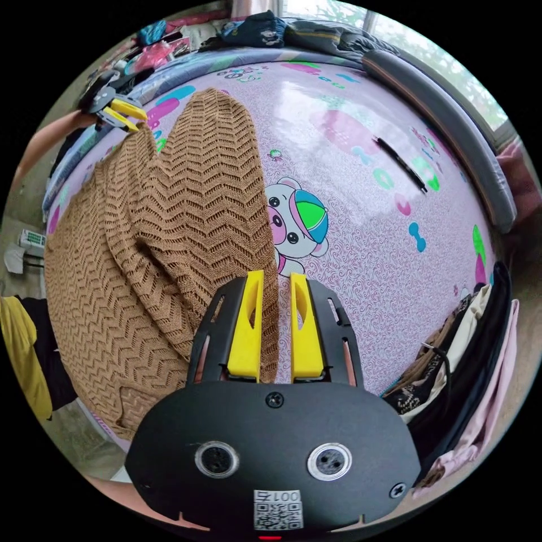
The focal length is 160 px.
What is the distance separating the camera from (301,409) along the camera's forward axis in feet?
0.132

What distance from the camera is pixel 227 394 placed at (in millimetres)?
45

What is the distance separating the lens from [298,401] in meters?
0.043

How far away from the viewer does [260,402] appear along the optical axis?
0.141 feet
